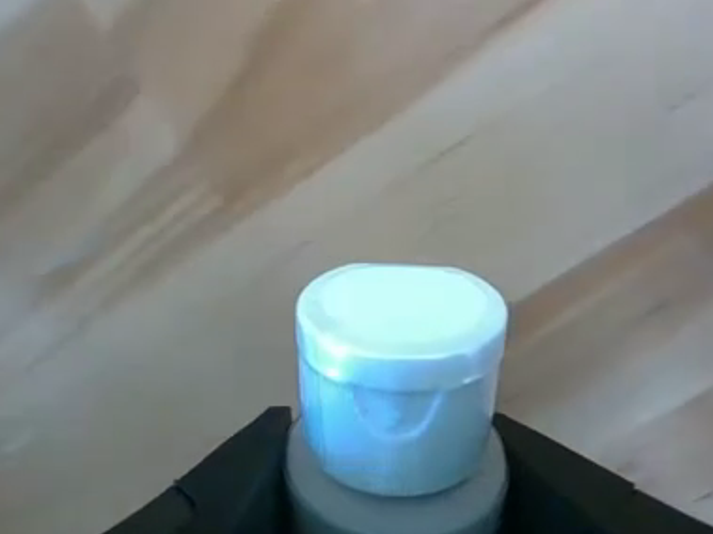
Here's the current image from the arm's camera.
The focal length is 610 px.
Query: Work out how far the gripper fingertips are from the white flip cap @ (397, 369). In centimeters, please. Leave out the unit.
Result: 4.2
